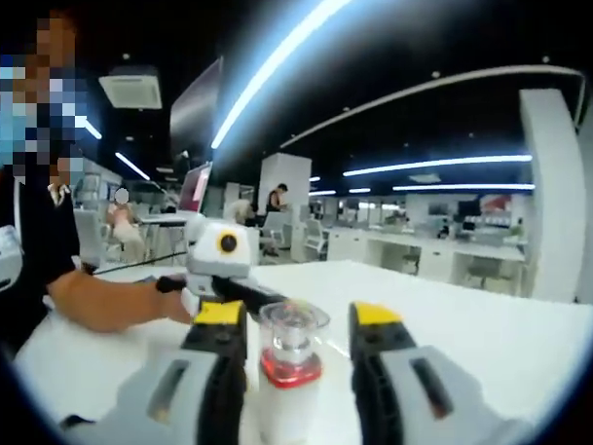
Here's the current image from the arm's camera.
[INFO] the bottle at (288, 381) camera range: 10.3 cm
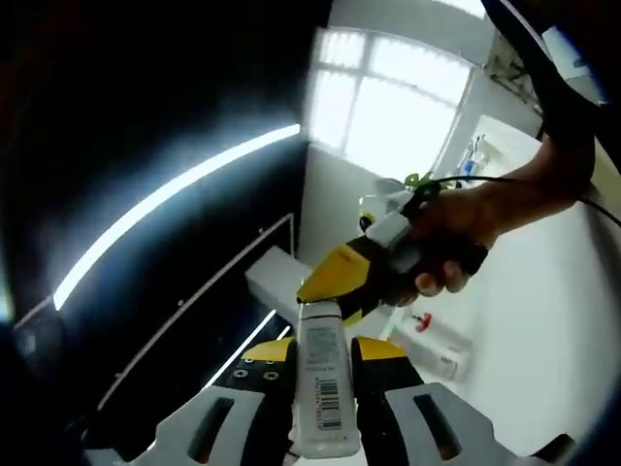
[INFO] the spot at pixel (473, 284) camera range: 44.0 cm
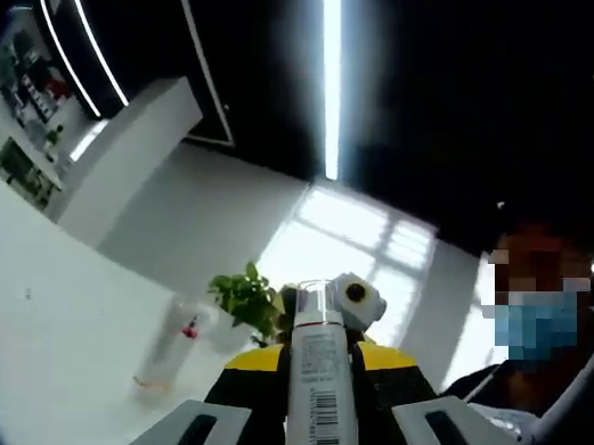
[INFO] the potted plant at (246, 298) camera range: 93.4 cm
